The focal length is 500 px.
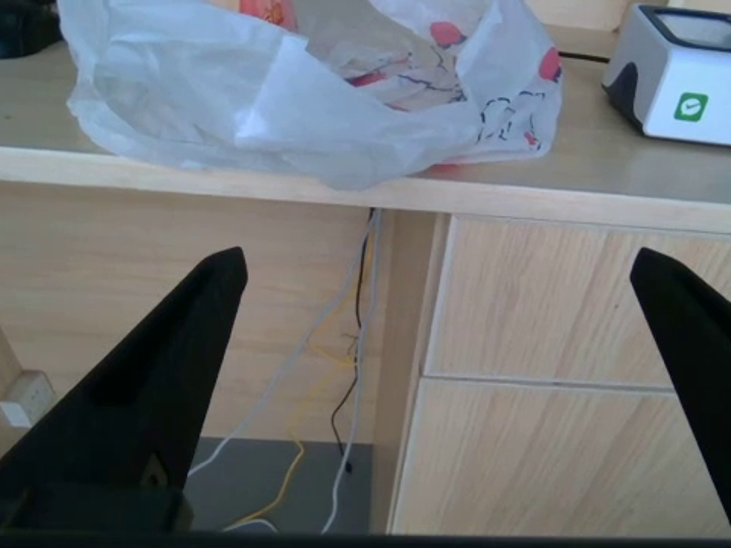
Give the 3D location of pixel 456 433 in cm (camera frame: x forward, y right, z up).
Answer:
(42.8, 7.9, -14.1)

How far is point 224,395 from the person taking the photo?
1.065 metres

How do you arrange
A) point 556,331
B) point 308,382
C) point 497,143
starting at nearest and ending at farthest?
point 497,143 → point 556,331 → point 308,382

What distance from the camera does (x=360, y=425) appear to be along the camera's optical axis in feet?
3.506

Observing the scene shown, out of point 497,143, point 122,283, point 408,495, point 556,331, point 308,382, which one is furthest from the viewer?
point 308,382

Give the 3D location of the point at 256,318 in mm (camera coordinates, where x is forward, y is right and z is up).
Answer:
(917, -200, -82)

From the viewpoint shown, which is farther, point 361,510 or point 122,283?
point 361,510

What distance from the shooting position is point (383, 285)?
0.831 meters

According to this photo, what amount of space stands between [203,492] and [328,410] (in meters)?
0.305

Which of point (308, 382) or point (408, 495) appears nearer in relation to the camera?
point (408, 495)

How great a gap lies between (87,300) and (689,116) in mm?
956

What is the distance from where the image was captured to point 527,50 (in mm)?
278

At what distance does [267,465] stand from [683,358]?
1.089 metres

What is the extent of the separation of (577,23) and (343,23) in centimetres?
33.3

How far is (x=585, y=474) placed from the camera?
0.459m

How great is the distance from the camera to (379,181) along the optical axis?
0.834 feet

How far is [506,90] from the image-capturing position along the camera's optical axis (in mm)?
276

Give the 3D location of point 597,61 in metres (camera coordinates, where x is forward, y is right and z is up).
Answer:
(0.463, 0.225, 0.207)

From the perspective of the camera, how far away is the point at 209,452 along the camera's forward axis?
3.612 feet

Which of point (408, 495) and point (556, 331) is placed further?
point (408, 495)

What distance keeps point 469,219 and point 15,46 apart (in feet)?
1.161

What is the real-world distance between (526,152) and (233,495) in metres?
0.994

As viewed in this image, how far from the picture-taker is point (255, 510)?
101.9cm
